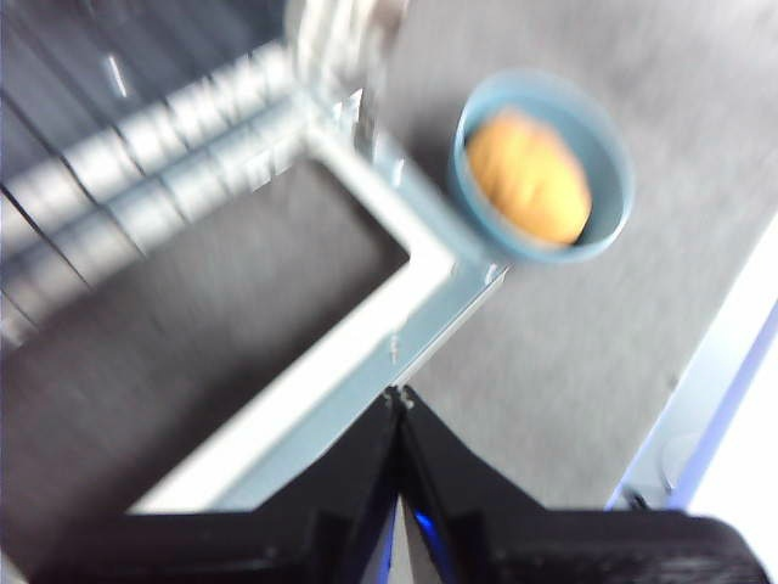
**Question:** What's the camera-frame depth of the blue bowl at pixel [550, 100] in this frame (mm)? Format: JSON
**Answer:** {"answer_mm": 370}

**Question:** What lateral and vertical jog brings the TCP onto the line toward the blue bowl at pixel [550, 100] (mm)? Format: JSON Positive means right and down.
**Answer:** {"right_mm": 101, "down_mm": -62}

